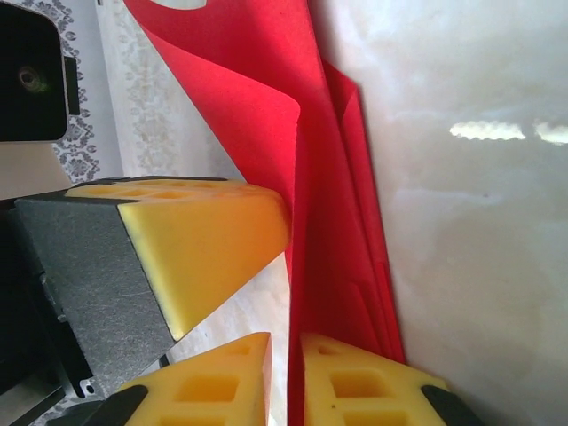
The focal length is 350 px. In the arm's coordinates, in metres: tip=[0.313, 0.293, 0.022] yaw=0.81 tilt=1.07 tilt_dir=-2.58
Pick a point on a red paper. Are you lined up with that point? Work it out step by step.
Red paper: at (282, 111)
Going straight down, the gripper lands at: (326, 335)
Offset right in the image ≈ -0.006 m
Offset up in the image ≈ 0.062 m
Image right, in the arm's axes = (cos(yaw), sin(yaw)) = (cos(0.81), sin(0.81)) = (0.689, 0.724)
Image up, in the arm's axes = (-sin(yaw), cos(yaw)) = (-0.724, 0.689)
Move = offset right × image right + offset up × image up = -0.006 × (0.689, 0.724) + 0.062 × (-0.724, 0.689) = (-0.049, 0.038) m
Target = tip + move = (0.313, 0.293) + (-0.049, 0.038) = (0.264, 0.331) m
Distance to move = √((-0.049)² + 0.038²) = 0.062 m
Lined up (within 0.02 m)? 0.062 ≥ 0.02, so no
